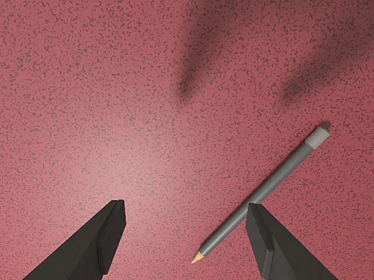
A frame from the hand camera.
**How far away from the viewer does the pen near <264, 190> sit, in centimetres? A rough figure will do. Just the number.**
16

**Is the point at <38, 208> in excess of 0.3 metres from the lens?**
No.

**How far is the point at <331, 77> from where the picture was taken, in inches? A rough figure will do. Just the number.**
5

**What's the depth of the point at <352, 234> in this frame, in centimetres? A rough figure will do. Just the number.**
18

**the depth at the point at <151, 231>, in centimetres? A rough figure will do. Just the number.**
18

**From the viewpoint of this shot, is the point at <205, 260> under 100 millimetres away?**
No.

